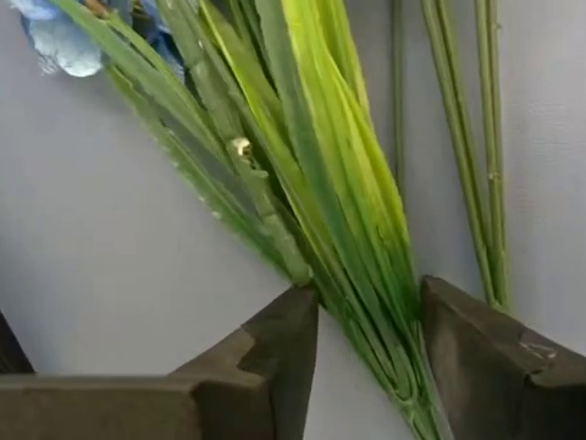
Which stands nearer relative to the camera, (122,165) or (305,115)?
(305,115)

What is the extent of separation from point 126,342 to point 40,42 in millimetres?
91

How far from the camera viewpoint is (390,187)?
9.0cm

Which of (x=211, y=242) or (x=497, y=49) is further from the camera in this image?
(x=211, y=242)

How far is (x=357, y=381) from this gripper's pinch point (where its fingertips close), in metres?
0.028

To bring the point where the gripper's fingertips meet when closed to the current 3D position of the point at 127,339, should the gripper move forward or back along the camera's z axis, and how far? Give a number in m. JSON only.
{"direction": "forward", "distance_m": 0.029}

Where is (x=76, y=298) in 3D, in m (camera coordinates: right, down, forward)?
(-0.071, 0.026, 0.138)

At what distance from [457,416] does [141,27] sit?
4.43 inches

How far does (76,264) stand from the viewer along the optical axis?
13.3cm

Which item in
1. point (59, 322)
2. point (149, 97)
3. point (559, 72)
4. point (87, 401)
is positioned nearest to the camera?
point (87, 401)

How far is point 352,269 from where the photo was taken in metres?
0.096

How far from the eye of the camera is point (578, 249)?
87mm

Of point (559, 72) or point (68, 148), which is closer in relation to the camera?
point (559, 72)

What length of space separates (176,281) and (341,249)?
0.056m

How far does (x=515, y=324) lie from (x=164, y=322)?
102mm

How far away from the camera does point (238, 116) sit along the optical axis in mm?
95

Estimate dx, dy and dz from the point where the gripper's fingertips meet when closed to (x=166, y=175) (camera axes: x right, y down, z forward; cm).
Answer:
(-5.6, -3.2, 0.5)

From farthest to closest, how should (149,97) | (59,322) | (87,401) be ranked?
(59,322), (149,97), (87,401)

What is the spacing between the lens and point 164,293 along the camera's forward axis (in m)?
0.126

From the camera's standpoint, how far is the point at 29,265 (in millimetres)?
139

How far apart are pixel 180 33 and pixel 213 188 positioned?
37 mm

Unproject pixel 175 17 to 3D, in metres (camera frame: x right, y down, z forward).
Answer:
(-0.027, -0.046, 0.093)

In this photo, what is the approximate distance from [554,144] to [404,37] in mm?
41

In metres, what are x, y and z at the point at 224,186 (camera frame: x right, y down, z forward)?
(-0.018, -0.009, 0.109)

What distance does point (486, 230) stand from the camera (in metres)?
0.092

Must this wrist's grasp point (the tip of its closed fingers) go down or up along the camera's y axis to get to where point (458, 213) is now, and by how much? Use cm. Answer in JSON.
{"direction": "up", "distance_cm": 2.2}

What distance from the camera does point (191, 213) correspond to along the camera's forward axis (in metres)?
0.114
